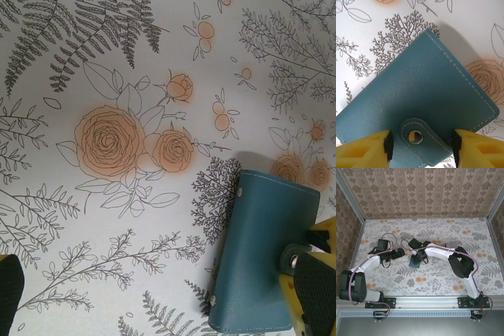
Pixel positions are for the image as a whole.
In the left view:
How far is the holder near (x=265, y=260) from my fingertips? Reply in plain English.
I'd put it at 12.2 centimetres.

